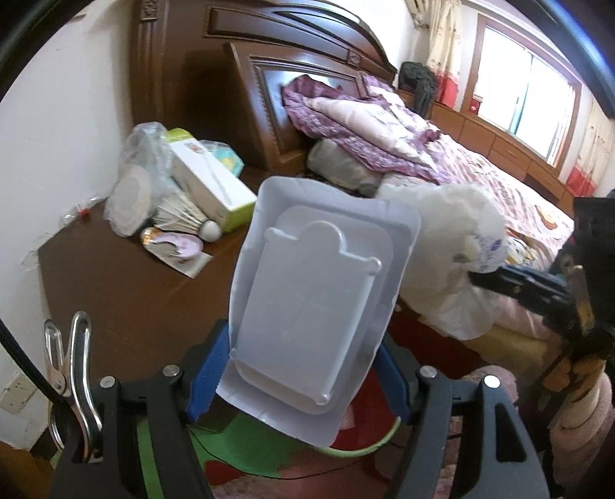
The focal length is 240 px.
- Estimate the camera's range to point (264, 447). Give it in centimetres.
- 50.0 centimetres
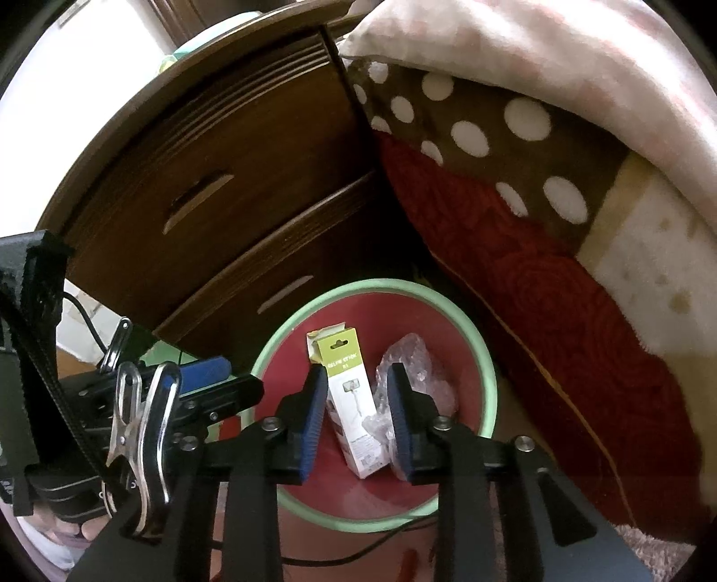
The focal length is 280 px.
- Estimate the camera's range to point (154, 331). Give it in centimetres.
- 31.7 centimetres
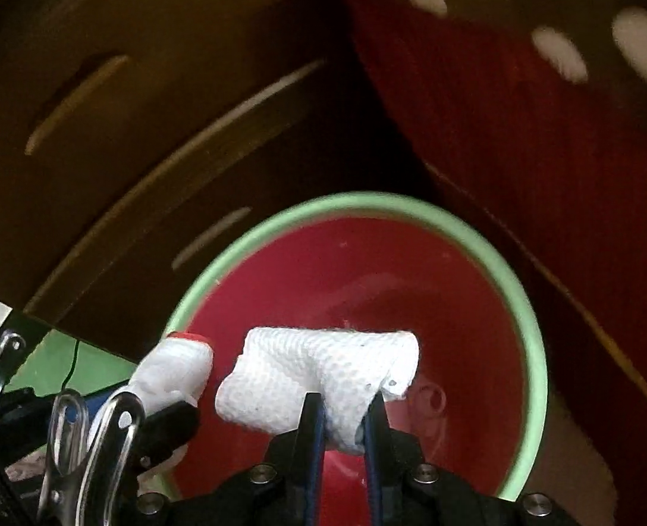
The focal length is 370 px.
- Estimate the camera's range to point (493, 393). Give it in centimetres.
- 20.3 centimetres
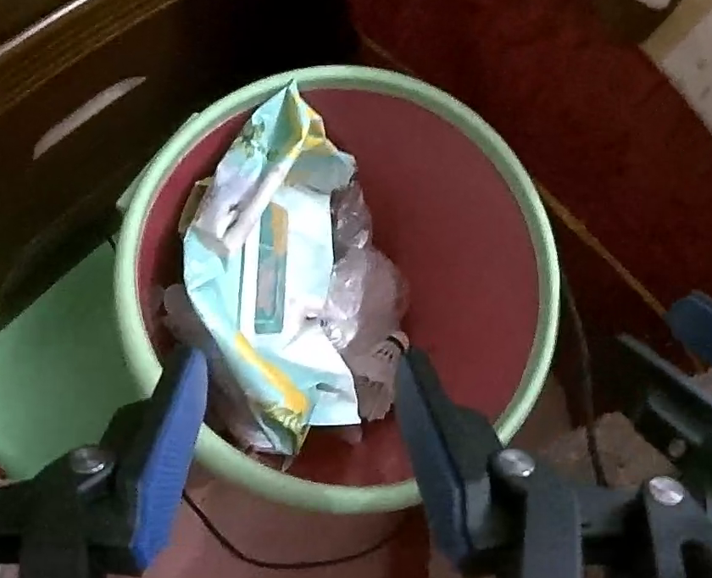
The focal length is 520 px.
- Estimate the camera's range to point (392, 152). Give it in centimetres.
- 34.9 centimetres
